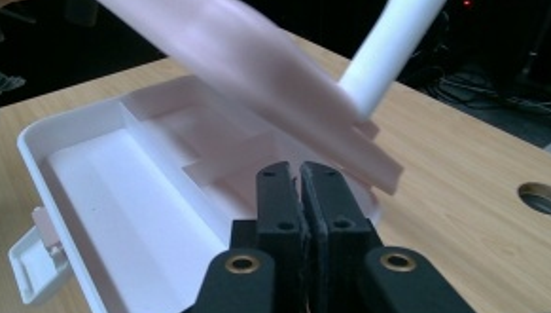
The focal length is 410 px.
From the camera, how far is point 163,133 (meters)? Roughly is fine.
Approx. 0.32 m
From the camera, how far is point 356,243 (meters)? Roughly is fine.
Approx. 0.08 m
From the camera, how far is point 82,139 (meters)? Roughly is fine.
Approx. 0.31 m
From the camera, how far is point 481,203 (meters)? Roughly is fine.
Approx. 0.42 m
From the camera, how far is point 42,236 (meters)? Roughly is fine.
Approx. 0.21 m
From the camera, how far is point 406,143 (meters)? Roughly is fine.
Approx. 0.50 m
